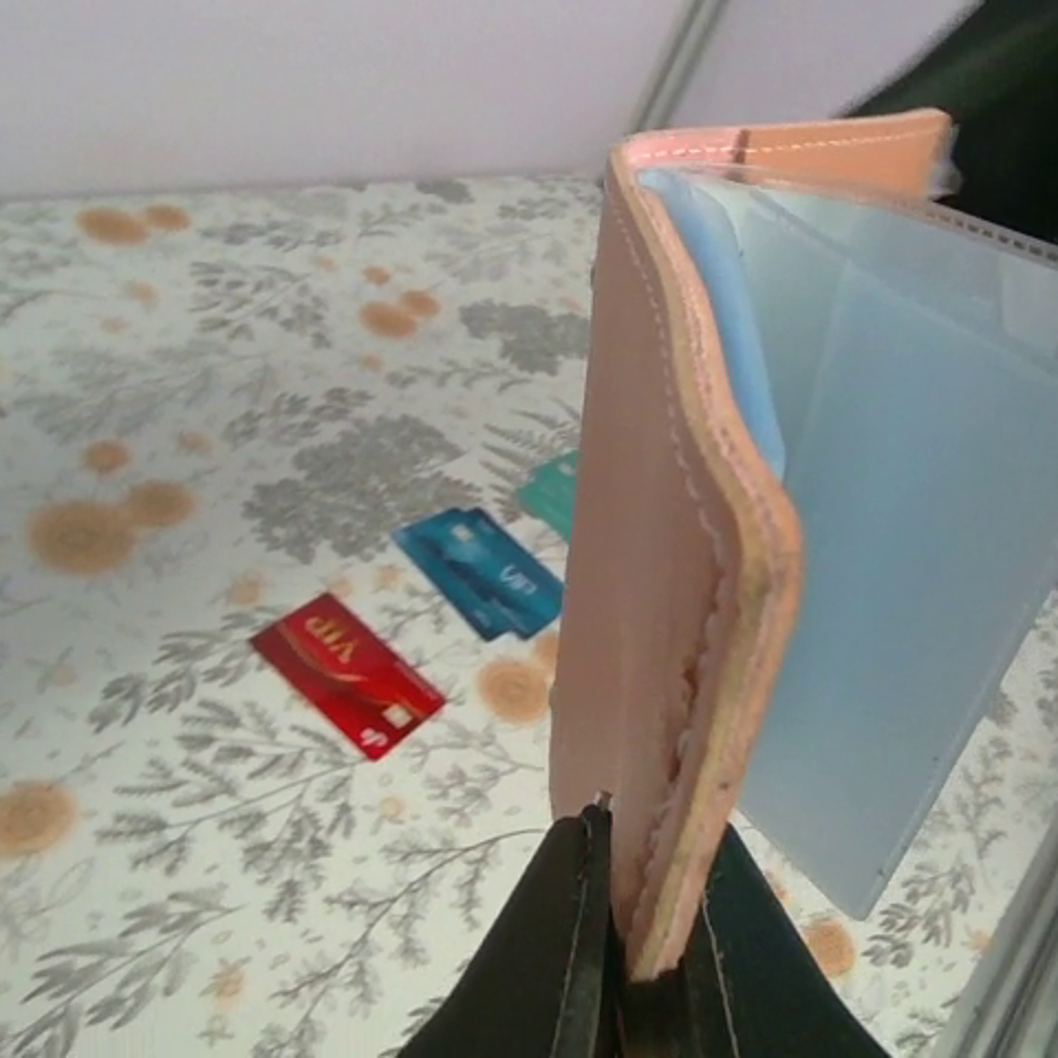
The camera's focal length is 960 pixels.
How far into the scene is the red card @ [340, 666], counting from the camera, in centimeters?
46.0 centimeters

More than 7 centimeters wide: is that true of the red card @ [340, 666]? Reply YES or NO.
NO

